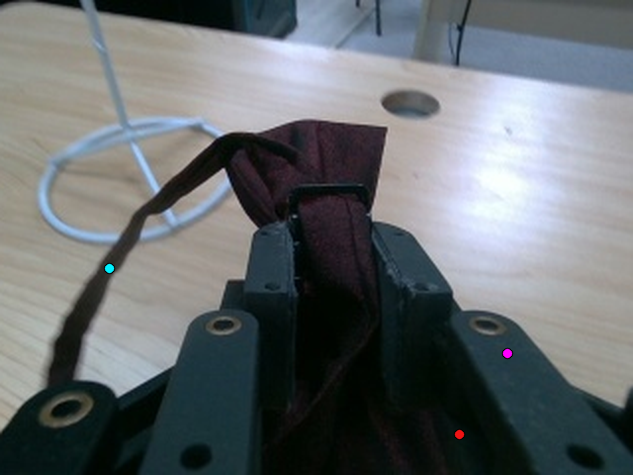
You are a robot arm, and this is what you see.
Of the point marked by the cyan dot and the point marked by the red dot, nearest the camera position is the point marked by the red dot.
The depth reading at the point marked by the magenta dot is 6.5 cm.
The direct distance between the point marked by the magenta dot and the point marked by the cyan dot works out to 22.9 cm.
